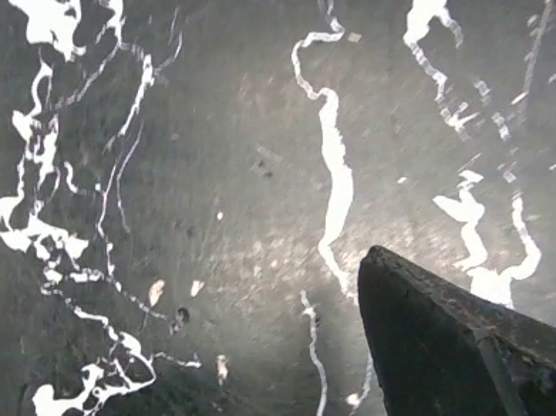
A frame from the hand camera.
* **3D dist pixel (16, 44) to pixel (88, 40):** 2.4 centimeters
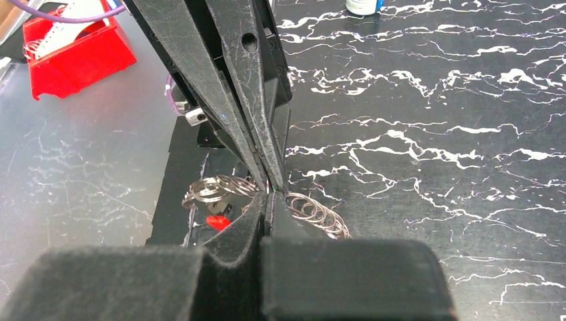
* **3D dist pixel (346, 218) to pixel (446, 30):** 35.2 centimeters
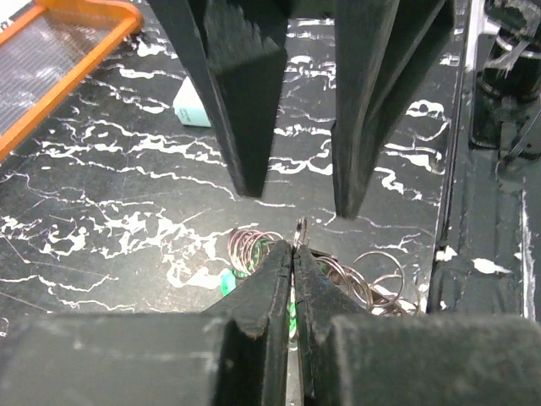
* **3D dist pixel (354, 208) to pixel (75, 138):** 41.2 centimeters
